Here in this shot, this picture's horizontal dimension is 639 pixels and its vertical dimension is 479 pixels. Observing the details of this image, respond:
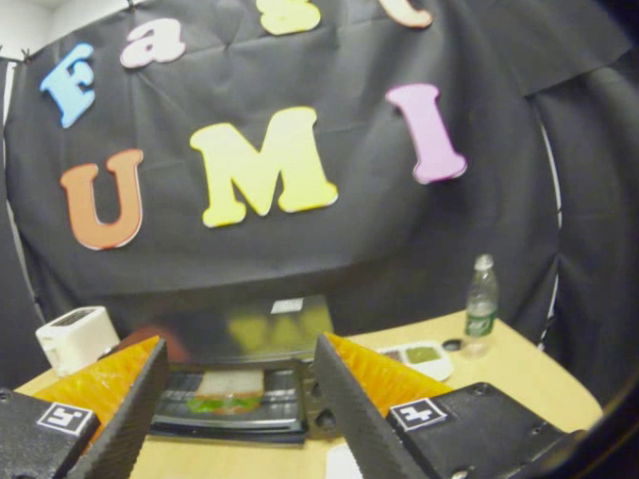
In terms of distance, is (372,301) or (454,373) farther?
(372,301)

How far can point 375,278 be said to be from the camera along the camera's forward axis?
30.80 inches

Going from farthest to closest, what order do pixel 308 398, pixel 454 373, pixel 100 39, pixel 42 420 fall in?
pixel 100 39, pixel 454 373, pixel 308 398, pixel 42 420

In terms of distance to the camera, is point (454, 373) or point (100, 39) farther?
point (100, 39)

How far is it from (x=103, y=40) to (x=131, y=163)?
0.580 meters

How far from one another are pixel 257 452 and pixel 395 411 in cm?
42.0

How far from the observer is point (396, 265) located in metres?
0.784

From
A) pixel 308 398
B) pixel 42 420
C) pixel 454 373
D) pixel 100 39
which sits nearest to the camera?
pixel 42 420

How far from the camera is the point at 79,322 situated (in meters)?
0.541

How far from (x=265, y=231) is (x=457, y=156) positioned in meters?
0.578

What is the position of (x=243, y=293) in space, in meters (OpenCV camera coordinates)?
(-0.191, 0.163, 0.765)

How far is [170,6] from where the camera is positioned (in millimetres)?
663

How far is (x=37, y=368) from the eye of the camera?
1.913ft

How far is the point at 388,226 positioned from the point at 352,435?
0.706m

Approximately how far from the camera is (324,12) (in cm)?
70.4

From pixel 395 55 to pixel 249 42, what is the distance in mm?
438

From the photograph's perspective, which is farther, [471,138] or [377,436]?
[471,138]

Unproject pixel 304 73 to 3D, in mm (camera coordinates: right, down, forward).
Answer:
(-11, -521, 734)

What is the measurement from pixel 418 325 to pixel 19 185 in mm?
1331

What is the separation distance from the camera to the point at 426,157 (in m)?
0.755

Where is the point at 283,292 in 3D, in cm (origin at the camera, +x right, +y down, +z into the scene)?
(-8.8, 15.6, 77.2)

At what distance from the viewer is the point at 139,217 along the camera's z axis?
0.732m

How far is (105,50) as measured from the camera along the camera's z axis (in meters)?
0.639
